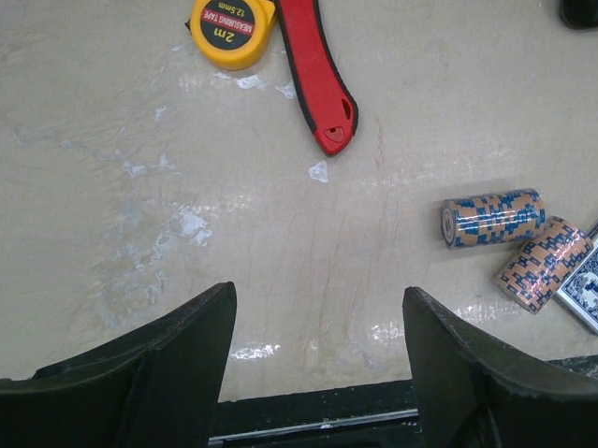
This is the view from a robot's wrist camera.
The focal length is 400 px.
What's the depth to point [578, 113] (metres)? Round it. about 0.31 m
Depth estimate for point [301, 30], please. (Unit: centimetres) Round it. about 30 cm
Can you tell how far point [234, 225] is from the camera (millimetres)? about 331 mm
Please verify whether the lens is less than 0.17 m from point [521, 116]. no
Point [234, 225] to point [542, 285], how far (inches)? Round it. about 9 in
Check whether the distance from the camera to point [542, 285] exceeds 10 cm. yes
